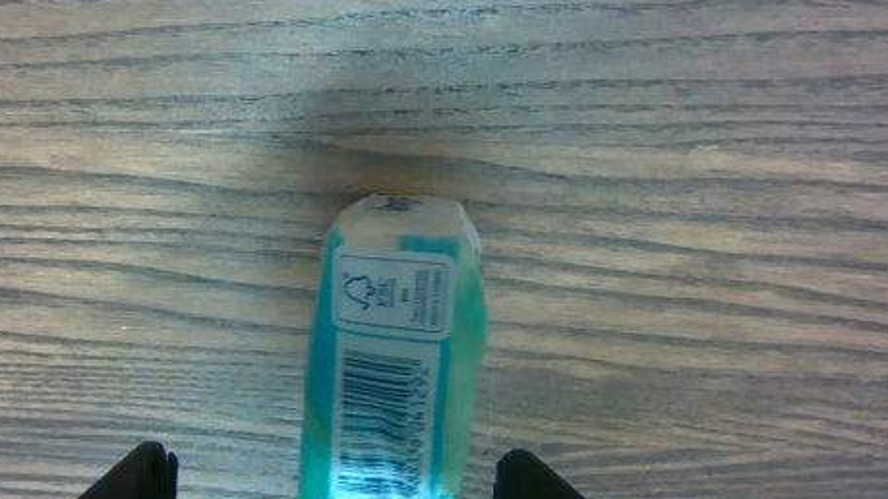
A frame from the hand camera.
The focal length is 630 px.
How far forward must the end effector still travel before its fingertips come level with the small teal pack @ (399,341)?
Estimated 0.8 centimetres.
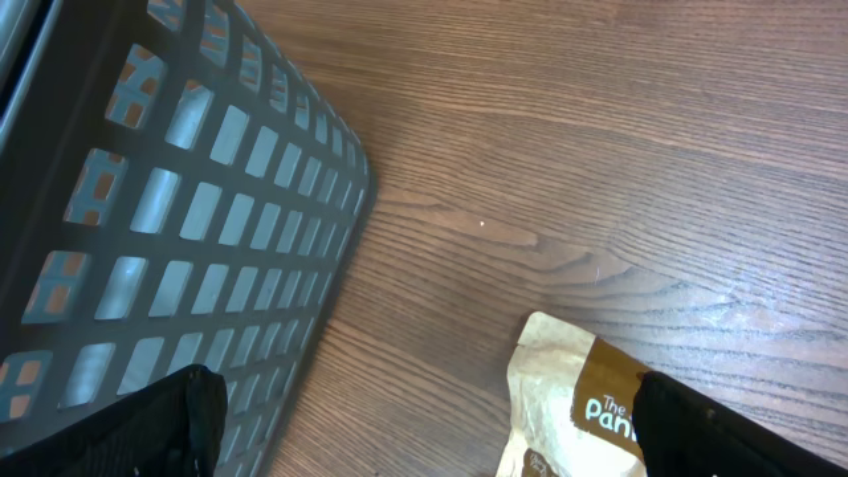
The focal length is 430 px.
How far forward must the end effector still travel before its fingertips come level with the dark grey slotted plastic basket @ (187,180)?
Estimated 9.6 centimetres.
